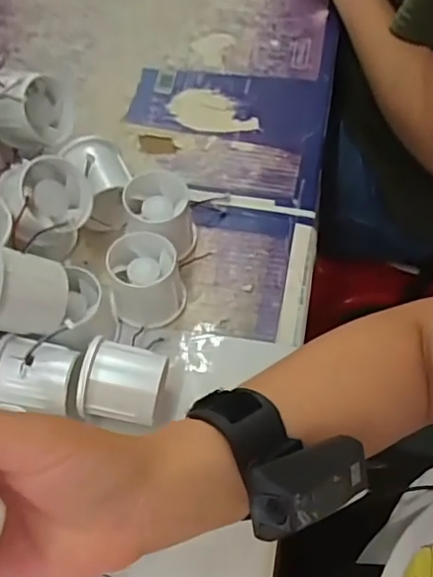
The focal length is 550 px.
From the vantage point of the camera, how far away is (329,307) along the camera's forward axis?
92.6 cm

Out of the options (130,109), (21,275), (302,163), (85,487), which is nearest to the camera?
(85,487)

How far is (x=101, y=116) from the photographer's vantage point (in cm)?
58.5

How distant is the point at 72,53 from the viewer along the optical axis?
650mm

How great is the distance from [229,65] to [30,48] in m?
0.206

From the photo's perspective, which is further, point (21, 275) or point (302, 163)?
point (302, 163)

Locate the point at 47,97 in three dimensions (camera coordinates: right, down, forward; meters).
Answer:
(-0.136, -0.147, 0.502)

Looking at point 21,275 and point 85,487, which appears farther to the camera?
point 21,275

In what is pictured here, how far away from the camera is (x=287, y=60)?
634 millimetres

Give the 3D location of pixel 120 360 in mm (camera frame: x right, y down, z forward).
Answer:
(-65, 52, 378)

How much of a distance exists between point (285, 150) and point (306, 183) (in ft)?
0.140

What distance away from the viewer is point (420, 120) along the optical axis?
1.785 feet

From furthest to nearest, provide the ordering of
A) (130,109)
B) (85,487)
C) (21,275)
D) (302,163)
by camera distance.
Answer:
(130,109), (302,163), (21,275), (85,487)

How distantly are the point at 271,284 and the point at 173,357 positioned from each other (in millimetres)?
103

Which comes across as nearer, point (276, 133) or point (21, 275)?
point (21, 275)

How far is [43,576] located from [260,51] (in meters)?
0.566

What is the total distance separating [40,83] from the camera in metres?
0.495

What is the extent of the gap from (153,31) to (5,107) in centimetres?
23.2

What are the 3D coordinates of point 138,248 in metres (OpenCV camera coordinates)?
(-0.058, -0.025, 0.437)

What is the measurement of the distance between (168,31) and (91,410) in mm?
451

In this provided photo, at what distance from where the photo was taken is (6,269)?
357mm

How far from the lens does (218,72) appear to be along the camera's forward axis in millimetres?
628

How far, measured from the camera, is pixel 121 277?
43.3 cm
